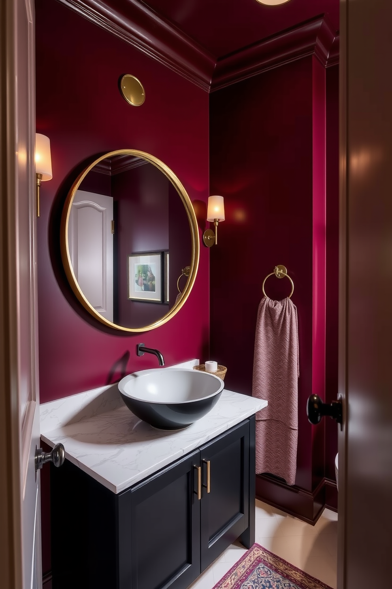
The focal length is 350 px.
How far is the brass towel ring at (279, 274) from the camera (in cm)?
200.4
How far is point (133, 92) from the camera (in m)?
1.742
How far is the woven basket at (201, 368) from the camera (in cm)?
201.4
